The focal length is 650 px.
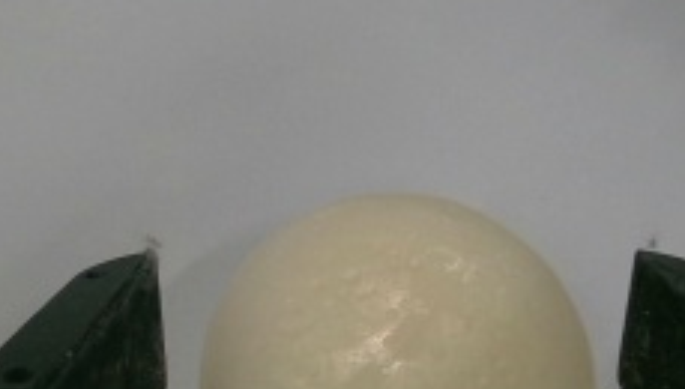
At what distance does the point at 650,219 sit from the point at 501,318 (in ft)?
0.241

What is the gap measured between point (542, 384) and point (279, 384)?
0.042 m

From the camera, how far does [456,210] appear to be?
12.0 centimetres

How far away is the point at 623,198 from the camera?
0.531 ft

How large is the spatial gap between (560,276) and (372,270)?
0.061m

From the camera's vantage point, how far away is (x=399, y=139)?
17.0 centimetres

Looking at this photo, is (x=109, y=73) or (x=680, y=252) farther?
(x=109, y=73)

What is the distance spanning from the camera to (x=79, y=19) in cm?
18.9

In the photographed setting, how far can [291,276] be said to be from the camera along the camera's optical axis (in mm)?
110

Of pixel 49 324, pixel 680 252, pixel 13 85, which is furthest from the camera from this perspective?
pixel 13 85

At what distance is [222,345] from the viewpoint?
107 mm

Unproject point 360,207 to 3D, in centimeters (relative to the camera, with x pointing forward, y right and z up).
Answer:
(11.9, 0.3, -0.3)

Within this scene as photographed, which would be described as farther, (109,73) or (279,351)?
(109,73)

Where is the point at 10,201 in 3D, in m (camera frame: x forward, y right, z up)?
(0.157, -0.081, -0.002)

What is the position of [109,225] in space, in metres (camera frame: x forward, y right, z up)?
(0.154, -0.056, -0.008)

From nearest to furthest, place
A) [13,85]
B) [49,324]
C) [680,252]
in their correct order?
1. [49,324]
2. [680,252]
3. [13,85]

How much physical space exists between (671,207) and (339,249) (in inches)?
3.73

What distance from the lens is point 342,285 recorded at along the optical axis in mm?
108

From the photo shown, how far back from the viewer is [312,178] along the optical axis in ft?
0.533

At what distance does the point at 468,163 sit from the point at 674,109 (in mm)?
60

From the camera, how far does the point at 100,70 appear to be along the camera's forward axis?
18.0 centimetres

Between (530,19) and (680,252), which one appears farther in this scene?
(530,19)

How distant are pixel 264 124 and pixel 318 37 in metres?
0.033
